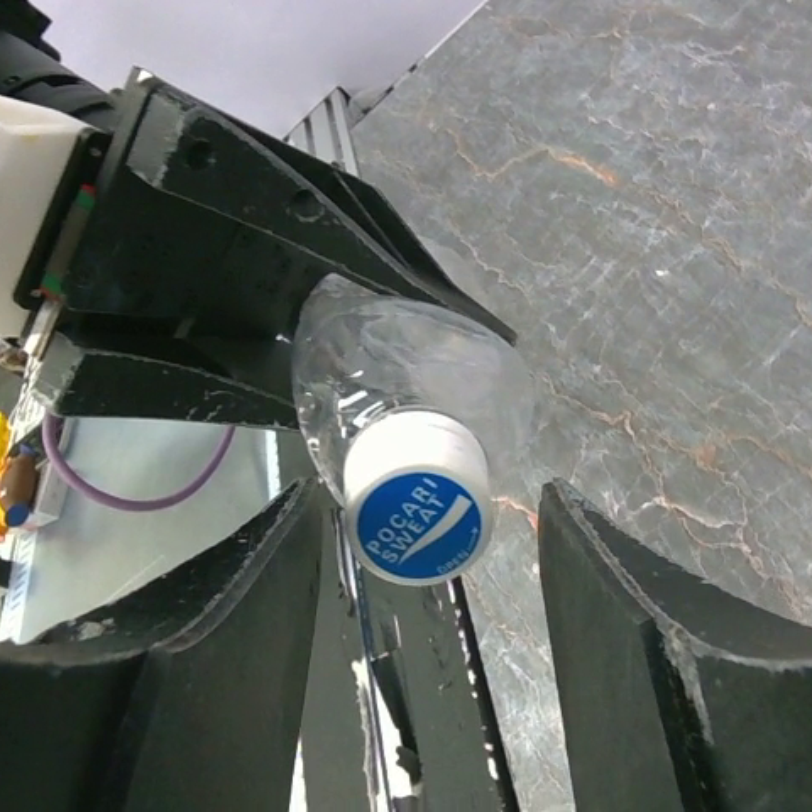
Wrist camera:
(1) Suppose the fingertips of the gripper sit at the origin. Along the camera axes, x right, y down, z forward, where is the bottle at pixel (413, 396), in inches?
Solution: [-0.2, -0.8, 0.6]
